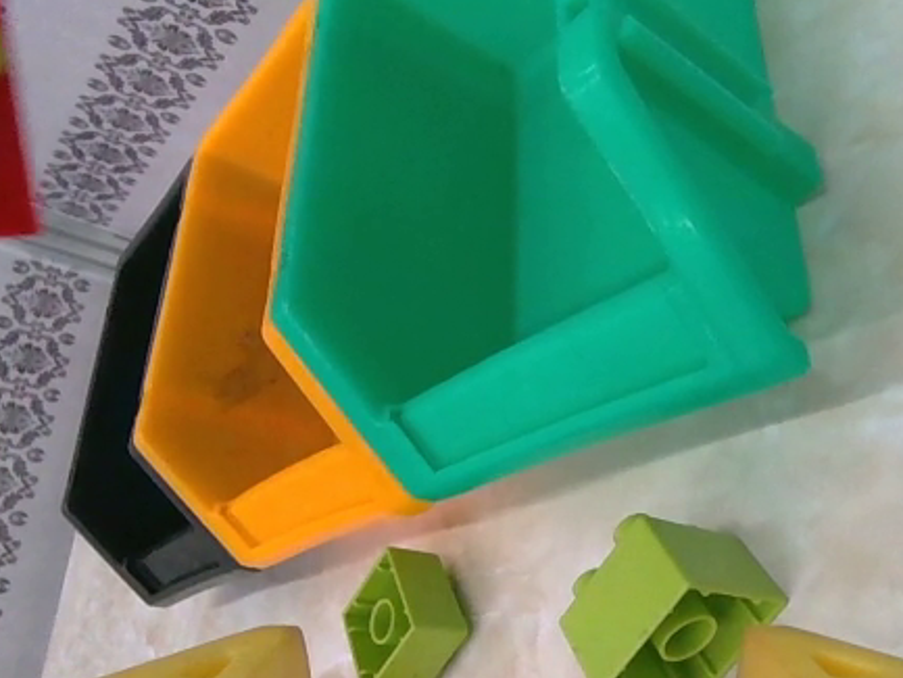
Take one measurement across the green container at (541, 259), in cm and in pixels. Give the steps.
True size ≈ 13.9 cm
Opposite edges: (295, 173), (818, 173)
Size in pixels = 818 - 295 = 523 px
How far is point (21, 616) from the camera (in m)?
0.72
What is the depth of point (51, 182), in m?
0.75
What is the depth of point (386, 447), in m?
0.22
